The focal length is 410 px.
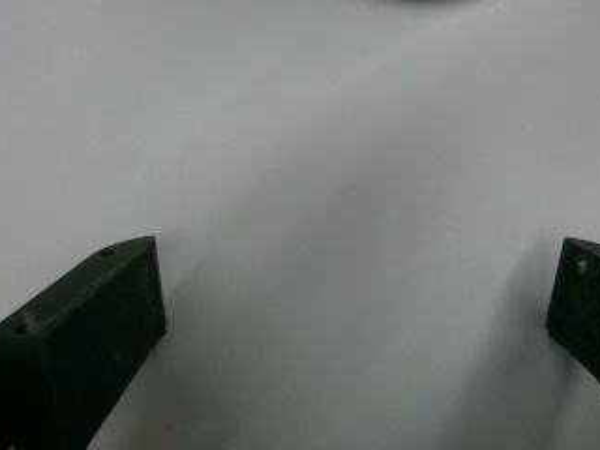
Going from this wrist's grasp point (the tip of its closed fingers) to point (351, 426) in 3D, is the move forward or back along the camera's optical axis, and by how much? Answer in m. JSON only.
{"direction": "back", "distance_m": 0.024}

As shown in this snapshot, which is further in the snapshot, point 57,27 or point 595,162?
point 57,27

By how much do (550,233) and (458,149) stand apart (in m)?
0.032

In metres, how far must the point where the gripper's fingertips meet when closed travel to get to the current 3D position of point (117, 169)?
0.069

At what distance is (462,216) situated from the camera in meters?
0.104

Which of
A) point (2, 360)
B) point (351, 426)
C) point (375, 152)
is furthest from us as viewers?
point (375, 152)

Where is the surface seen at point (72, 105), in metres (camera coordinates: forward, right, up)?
(0.122, -0.066, 0.035)

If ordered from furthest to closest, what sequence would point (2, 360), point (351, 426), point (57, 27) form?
point (57, 27)
point (351, 426)
point (2, 360)

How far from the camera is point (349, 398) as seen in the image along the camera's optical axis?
91 millimetres

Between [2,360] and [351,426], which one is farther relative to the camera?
[351,426]

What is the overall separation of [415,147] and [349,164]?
0.019m

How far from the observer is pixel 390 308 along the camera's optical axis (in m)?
0.097

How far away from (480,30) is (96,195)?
124mm

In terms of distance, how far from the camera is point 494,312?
3.77 inches

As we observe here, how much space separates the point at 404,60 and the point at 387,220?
0.171 ft

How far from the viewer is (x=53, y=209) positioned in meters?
0.111

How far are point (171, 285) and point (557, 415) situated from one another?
9.5cm

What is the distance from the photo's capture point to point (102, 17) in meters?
0.132

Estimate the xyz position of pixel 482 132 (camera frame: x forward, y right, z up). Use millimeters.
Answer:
(113, 52, 26)

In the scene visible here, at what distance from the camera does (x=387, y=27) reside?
126 mm

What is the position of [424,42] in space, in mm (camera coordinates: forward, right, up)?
(124, 39, 57)

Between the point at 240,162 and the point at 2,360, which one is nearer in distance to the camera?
the point at 2,360

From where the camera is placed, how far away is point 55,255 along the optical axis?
106 mm

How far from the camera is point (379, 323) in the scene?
0.096m

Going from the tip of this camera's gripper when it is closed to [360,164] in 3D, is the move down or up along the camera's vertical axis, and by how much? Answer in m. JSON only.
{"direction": "up", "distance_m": 0.024}

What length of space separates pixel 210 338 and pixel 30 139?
78mm

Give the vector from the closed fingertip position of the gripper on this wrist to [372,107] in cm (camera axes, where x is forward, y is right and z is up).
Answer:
(0.4, 0.6, 4.1)
